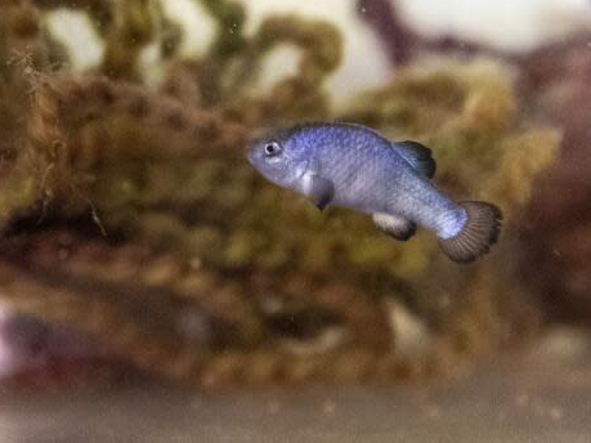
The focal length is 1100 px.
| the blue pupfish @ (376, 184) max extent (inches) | 1 |
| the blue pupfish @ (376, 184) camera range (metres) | 0.11 |
